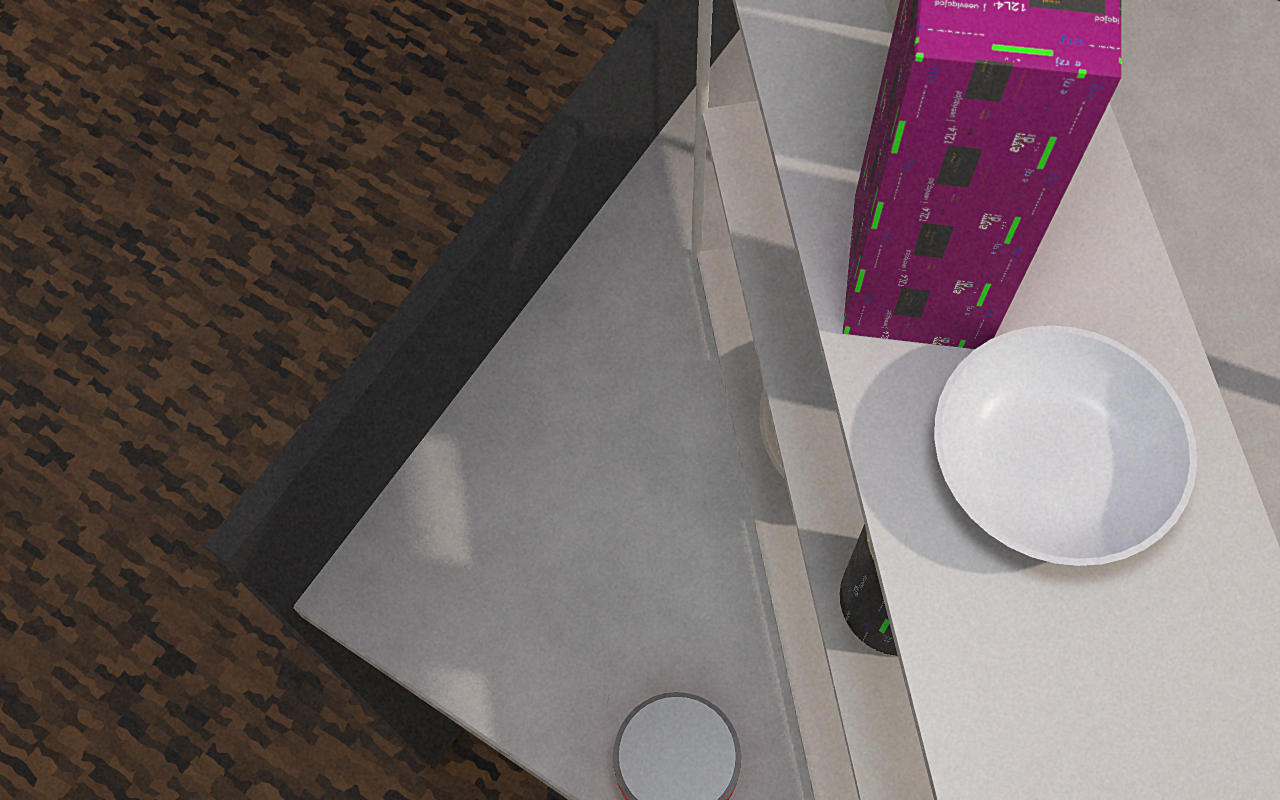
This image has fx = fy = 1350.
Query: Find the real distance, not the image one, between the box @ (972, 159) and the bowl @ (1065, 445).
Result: 6.5 in.
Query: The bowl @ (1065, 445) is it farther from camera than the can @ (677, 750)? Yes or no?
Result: No.
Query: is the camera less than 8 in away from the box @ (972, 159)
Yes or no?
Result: No.
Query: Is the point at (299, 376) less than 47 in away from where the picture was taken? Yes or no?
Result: No.
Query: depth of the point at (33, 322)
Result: 72.7 in.
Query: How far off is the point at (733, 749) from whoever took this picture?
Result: 35.1 in.
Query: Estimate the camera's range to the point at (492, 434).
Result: 40.4 in.
